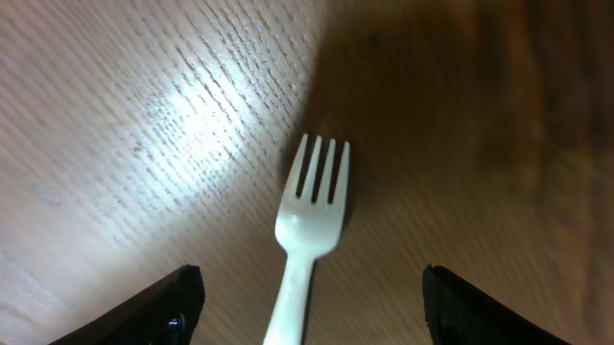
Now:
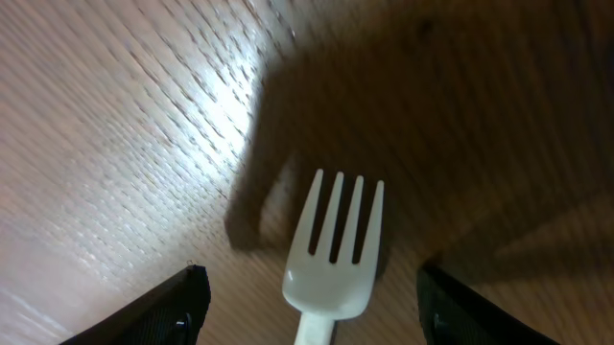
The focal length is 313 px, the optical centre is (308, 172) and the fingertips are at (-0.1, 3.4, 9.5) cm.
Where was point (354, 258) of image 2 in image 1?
[329, 199]
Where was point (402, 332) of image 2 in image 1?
[364, 270]
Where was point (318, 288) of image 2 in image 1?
[302, 229]
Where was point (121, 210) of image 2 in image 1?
[144, 174]
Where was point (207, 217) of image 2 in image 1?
[217, 176]
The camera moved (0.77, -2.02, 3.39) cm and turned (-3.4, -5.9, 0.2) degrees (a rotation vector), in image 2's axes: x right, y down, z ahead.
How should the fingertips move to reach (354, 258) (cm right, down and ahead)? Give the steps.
In image 1: (329, 199)
Lens distortion: small
Corrected for the turn = (329, 199) rotated by (3.4, 5.9, -0.2) degrees = (362, 180)
Shift in y = 180 - 258 = -78 px
Pixels from centre = 180 - 172 = 8 px
Depth = (focal length * move down - pixels from centre * move ahead) / shift = (313 * (-2.02) - 8 * 3.39) / (-78) = (-632.26 - 27.12) / (-78) = -659.38 / (-78) = 8.5 cm
Right of the camera = (x - centre x) * depth / focal length = (354 - 308) * 8.5 / 313 = 1.2 cm
Down from the camera = (y - centre y) * depth / focal length = (258 - 172) * 8.5 / 313 = 2.3 cm
From the fingertips = (right, down, depth) - fingertips = (1.2, 2.3, 8.5) - (-0.1, 3.4, 9.5) = (1.3, -1.1, -1.0) cm
Between the fingers? maybe
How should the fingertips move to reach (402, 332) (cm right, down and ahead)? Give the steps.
In image 1: (364, 270)
Lens distortion: small
Corrected for the turn = (364, 270) rotated by (3.4, 5.9, -0.2) degrees = (397, 252)
Shift in y = 252 - 332 = -80 px
Pixels from centre = 252 - 172 = 80 px
Depth = (focal length * move down - pixels from centre * move ahead) / shift = (313 * (-2.02) - 80 * 3.39) / (-80) = (-632.26 - 271.2) / (-80) = -903.46 / (-80) = 11.3 cm
Right of the camera = (x - centre x) * depth / focal length = (402 - 308) * 11.3 / 313 = 3.4 cm
Down from the camera = (y - centre y) * depth / focal length = (332 - 172) * 11.3 / 313 = 5.8 cm
From the fingertips = (right, down, depth) - fingertips = (3.4, 5.8, 11.3) - (-0.1, 3.4, 9.5) = (3.5, 2.4, 1.8) cm
Between the fingers? no
